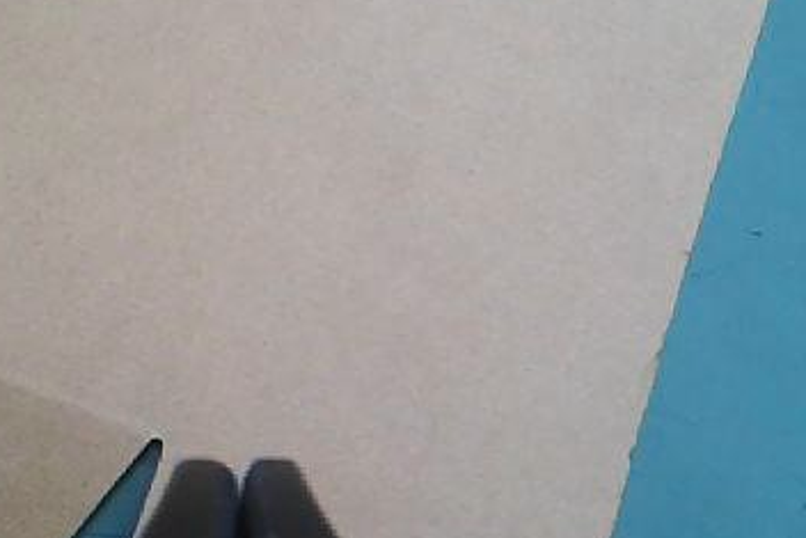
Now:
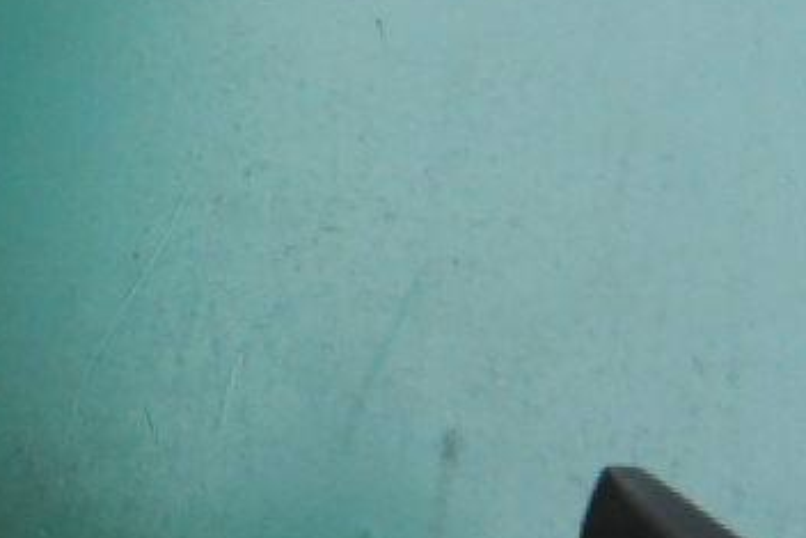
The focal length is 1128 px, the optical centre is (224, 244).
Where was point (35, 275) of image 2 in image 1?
out of view
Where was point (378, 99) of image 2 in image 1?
out of view
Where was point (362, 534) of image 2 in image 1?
out of view
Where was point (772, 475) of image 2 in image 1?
out of view
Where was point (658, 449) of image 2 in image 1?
out of view
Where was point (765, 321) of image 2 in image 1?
out of view
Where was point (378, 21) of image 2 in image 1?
out of view
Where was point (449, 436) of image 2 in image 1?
out of view
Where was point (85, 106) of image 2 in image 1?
out of view
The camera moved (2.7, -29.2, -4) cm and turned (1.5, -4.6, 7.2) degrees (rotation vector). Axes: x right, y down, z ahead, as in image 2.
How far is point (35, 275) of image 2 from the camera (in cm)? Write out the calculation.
In image 1: out of view, so can't triangulate
Depth ~ 38.4 cm
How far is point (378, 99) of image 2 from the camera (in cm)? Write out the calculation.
In image 1: out of view, so can't triangulate
Depth ~ 39.2 cm
